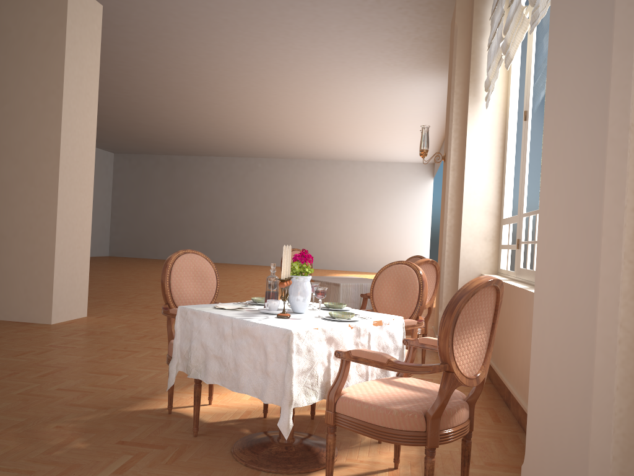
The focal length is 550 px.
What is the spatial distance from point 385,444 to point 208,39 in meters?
7.23

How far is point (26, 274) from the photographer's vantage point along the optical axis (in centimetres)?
580

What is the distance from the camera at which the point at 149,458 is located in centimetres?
248

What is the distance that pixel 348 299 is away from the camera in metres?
4.64

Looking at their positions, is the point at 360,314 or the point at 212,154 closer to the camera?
the point at 360,314

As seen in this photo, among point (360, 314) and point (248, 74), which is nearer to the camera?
point (360, 314)

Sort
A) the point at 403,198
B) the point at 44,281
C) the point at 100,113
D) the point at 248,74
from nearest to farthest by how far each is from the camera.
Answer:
the point at 44,281 → the point at 248,74 → the point at 100,113 → the point at 403,198

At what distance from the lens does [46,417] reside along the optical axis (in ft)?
9.66

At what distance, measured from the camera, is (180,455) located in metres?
2.53

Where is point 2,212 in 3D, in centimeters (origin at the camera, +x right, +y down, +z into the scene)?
(-334, -34, 584)

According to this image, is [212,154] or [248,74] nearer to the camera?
[248,74]

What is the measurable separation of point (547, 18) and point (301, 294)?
2730 mm

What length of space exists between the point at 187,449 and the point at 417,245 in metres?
17.5

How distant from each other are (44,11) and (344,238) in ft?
48.9

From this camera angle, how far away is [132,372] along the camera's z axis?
3.97 meters

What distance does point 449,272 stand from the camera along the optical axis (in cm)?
536

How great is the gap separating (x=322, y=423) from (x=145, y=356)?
204 cm

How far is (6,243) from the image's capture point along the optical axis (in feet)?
19.1

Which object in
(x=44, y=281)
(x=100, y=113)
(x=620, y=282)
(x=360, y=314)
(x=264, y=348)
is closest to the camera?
(x=620, y=282)

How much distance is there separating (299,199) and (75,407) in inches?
682

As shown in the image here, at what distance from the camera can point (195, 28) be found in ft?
26.1

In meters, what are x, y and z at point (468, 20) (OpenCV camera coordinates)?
(1.47, -2.18, 5.34)

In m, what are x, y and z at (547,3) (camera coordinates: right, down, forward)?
(1.25, -1.30, 2.96)
